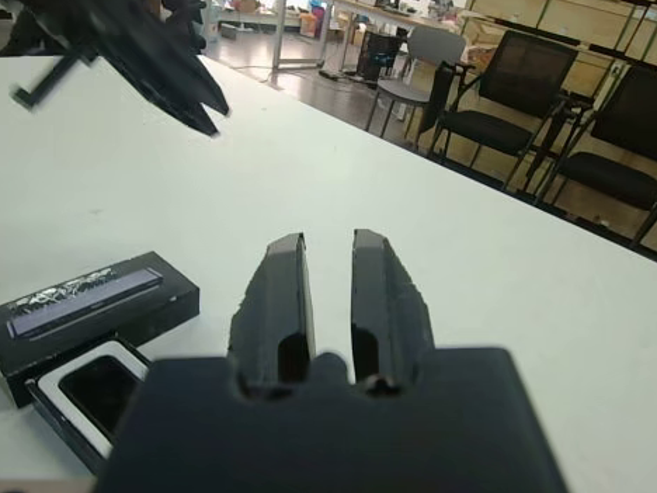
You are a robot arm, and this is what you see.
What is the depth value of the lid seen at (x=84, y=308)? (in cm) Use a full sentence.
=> The camera sees the lid seen at (x=84, y=308) at a depth of 25.8cm.
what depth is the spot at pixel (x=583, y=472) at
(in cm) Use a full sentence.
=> The spot at pixel (x=583, y=472) is at a depth of 25.7cm.
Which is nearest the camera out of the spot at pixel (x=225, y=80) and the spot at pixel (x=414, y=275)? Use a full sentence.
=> Between the spot at pixel (x=414, y=275) and the spot at pixel (x=225, y=80), the nearer to the camera turns out to be the spot at pixel (x=414, y=275).
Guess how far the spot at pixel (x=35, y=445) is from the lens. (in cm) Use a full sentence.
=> From where the picture was taken, the spot at pixel (x=35, y=445) is about 20.8cm away.
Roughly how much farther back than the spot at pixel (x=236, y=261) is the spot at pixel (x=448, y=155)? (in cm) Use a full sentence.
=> With the spot at pixel (x=236, y=261) set to zero depth, the spot at pixel (x=448, y=155) sits at 291.9cm.
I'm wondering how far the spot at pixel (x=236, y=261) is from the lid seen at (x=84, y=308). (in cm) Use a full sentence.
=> The distance of the lid seen at (x=84, y=308) from the spot at pixel (x=236, y=261) is about 13.1cm.
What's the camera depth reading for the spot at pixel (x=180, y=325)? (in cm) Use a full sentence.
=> The camera sees the spot at pixel (x=180, y=325) at a depth of 29.3cm.
